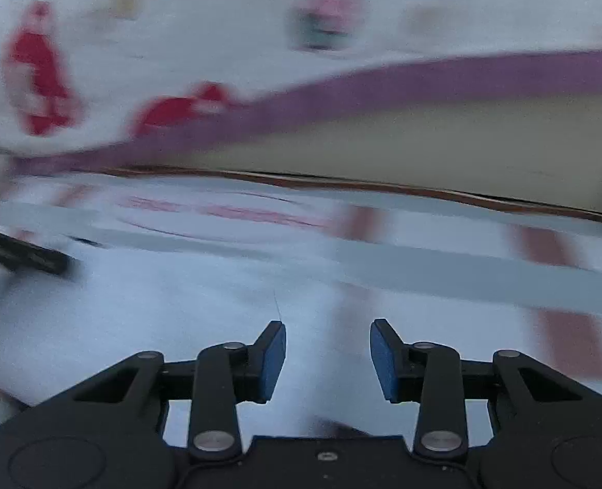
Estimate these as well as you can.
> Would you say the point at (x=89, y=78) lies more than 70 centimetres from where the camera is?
no
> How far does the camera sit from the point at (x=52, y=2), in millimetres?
380 millimetres
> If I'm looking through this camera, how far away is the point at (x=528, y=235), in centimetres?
34.8 centimetres
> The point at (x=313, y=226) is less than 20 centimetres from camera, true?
no
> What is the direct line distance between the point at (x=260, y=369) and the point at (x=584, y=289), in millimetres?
330 millimetres
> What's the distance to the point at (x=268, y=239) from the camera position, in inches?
13.3 inches
